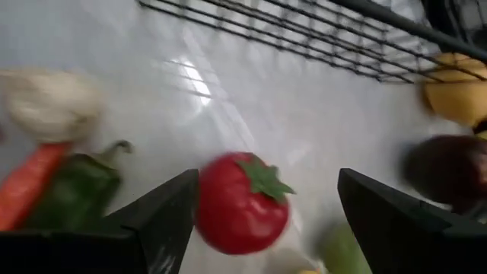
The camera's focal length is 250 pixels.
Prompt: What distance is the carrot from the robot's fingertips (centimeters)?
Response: 15.3

